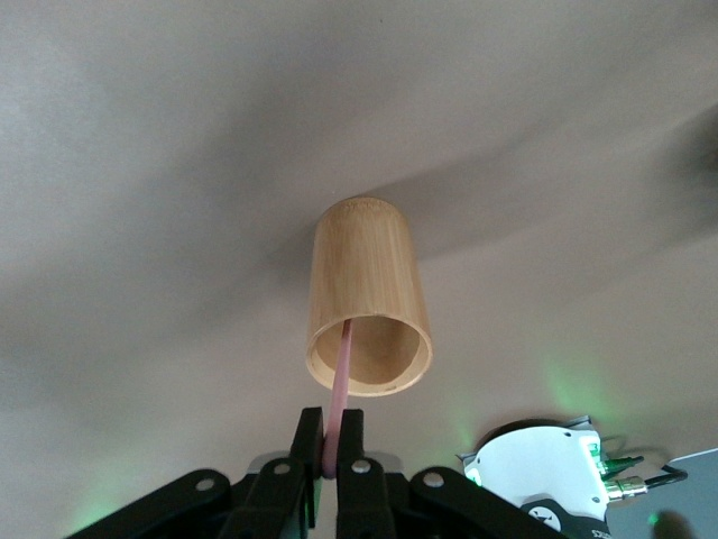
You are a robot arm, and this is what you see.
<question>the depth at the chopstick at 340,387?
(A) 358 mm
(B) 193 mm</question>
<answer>(B) 193 mm</answer>
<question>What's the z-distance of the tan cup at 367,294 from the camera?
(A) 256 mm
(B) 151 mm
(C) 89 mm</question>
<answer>(A) 256 mm</answer>
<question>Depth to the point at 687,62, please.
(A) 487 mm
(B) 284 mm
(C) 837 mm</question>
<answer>(B) 284 mm</answer>
